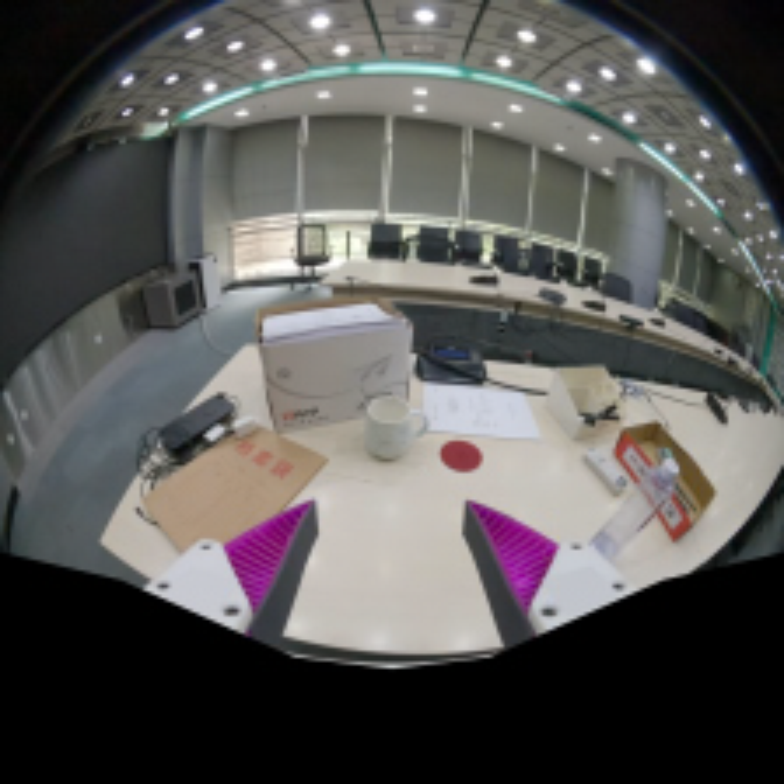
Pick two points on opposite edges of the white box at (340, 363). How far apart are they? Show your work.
Actual size ≈ 31.3 cm
Edge pixels: (263, 374), (412, 353)
Size in the image = √((412 − 263)² + (374 − 353)²) = 150 px
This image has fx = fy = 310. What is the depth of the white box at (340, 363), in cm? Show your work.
Distance = focal length × actual size ÷ size in the image = 310 × 31.3 ÷ 150 = 64.7 cm
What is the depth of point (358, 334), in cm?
58.9
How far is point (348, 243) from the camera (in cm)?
446.2
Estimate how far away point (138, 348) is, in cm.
266.2
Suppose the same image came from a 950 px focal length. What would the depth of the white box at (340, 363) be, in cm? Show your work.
Distance = focal length × actual size ÷ size in the image = 950 × 31.3 ÷ 150 = 198.2 cm
